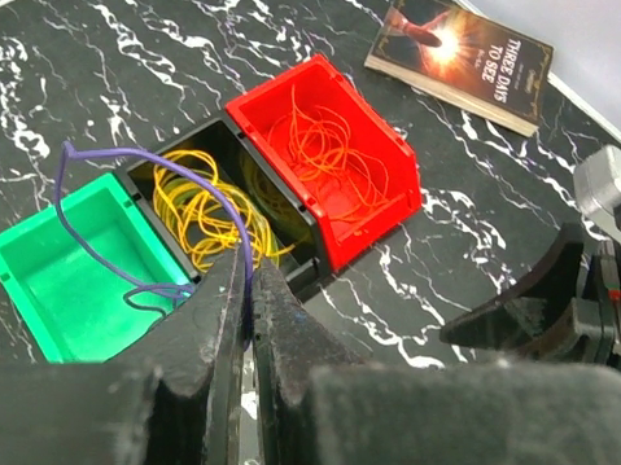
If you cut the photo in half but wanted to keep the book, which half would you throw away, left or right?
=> left
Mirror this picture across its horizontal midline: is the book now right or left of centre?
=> right
